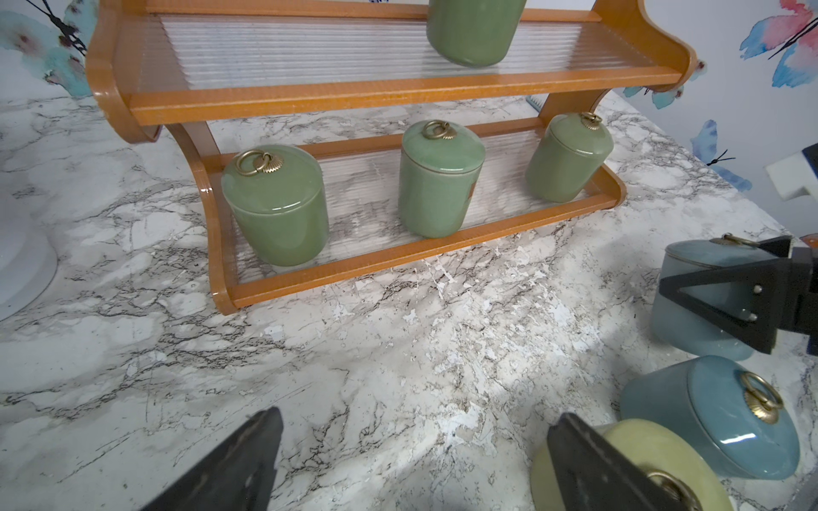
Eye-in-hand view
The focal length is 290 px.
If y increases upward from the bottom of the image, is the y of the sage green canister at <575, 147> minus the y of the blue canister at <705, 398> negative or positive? Positive
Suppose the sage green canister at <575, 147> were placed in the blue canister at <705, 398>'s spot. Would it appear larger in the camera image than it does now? Yes
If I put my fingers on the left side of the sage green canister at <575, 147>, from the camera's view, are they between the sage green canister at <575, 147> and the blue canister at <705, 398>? No
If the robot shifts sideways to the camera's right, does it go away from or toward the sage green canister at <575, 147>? Toward
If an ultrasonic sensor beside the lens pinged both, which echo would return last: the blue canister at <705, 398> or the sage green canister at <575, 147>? The sage green canister
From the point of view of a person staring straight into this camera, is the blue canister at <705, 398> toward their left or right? Left
